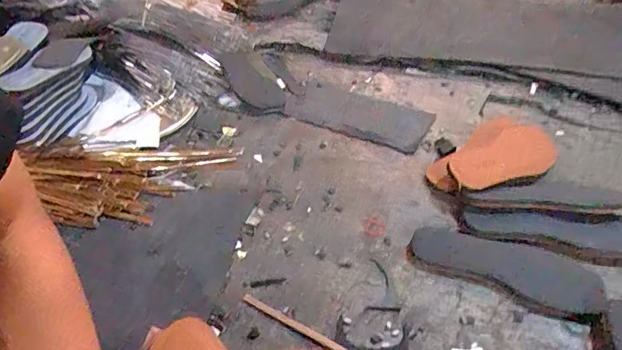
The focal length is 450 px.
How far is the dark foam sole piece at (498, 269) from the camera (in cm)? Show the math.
Edges: (412, 234), (607, 304)
Physical size ≈ 27.0 cm
Size in pixels = √((607 - 412)² + (304 - 234)²) = 207 px
Distance from the camera = focal length · physical size / size in pixels = 450 · 27.0 / 207 = 58.7 cm
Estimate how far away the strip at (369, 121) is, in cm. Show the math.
Edges: (287, 96), (426, 135)
Physical size ≈ 28.1 cm
Size in pixels = √((426 - 287)² + (135 - 96)²) = 144 px
Distance from the camera = focal length · physical size / size in pixels = 450 · 28.1 / 144 = 87.8 cm
